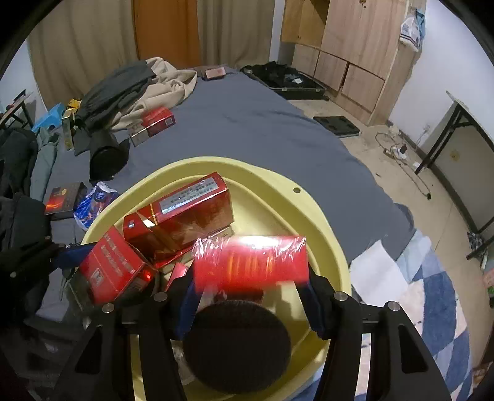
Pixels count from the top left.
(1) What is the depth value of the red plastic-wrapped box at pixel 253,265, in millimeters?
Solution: Approx. 92 mm
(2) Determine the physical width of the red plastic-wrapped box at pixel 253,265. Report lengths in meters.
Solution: Approx. 0.029 m
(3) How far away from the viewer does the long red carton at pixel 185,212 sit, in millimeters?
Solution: Approx. 134 mm
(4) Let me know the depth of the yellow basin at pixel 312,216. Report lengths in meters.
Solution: Approx. 0.171 m
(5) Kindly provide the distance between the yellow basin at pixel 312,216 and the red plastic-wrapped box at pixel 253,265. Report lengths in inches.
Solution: Approx. 3.9 in
